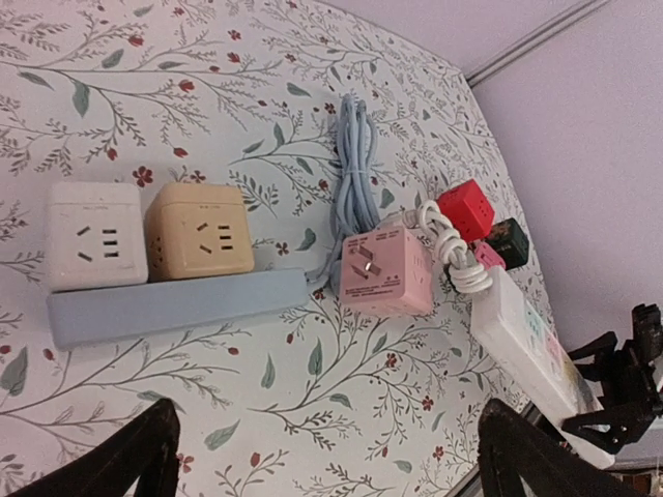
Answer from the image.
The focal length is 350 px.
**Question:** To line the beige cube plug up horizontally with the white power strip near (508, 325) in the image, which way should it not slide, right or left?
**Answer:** left

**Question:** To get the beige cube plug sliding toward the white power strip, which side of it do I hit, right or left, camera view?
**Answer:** left

